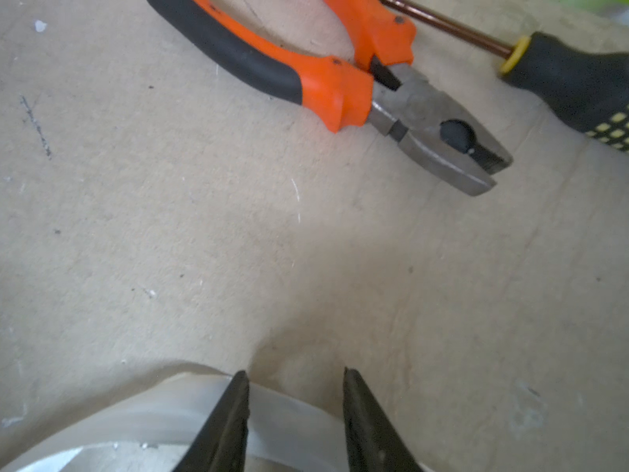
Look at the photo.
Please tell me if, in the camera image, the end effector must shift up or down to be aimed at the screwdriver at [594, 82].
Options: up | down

up

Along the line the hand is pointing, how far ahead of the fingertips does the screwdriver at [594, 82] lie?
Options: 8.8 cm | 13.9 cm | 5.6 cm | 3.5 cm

5.6 cm

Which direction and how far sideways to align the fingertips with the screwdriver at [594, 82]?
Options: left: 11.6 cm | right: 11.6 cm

right: 11.6 cm

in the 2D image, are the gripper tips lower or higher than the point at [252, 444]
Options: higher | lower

higher

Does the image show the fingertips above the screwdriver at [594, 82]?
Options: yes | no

no

